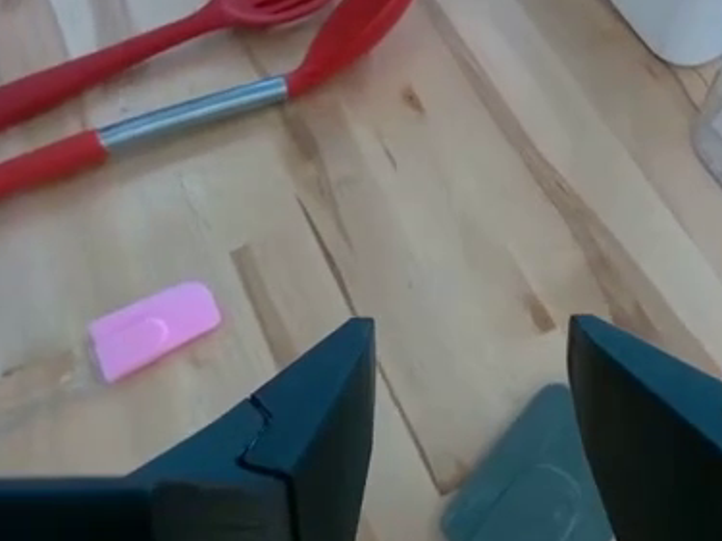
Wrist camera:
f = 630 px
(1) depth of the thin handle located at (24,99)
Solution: Maybe 35.2 centimeters.
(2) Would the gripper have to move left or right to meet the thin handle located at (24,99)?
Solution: For the thin handle located at (24,99), it's left.
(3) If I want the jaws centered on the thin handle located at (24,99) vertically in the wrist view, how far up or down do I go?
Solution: 0.8 centimeters up relative to the gripper axis.
